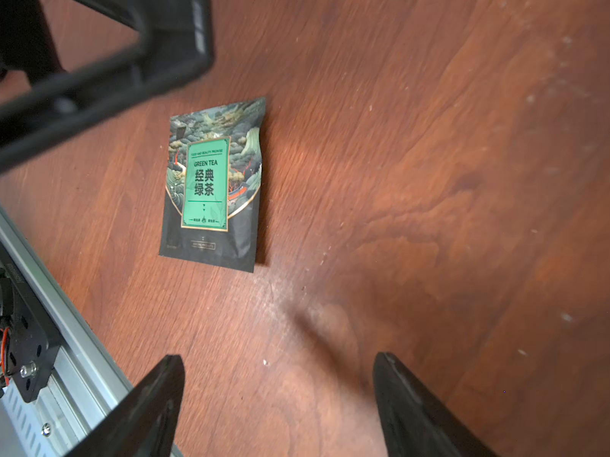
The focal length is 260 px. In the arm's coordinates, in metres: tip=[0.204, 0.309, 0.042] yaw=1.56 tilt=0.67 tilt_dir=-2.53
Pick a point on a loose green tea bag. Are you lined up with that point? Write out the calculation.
Loose green tea bag: at (213, 182)
Spot straight below the gripper: (311, 338)
Gap right in the picture ~ -0.059 m
Gap up in the picture ~ 0.077 m
Picture right, in the arm's axes = (cos(yaw), sin(yaw)) = (cos(1.56), sin(1.56)) = (0.011, 1.000)
Picture up, in the arm's axes = (-sin(yaw), cos(yaw)) = (-1.000, 0.011)
Move = gap right * picture right + gap up * picture up = -0.059 * (0.011, 1.000) + 0.077 * (-1.000, 0.011) = (-0.078, -0.058) m
New position = tip + move = (0.204, 0.309) + (-0.078, -0.058) = (0.126, 0.251) m
Length of the move = sqrt((-0.078)**2 + (-0.058)**2) = 0.097 m
Lined up (within 0.02 m)? 0.097 >= 0.02, so no
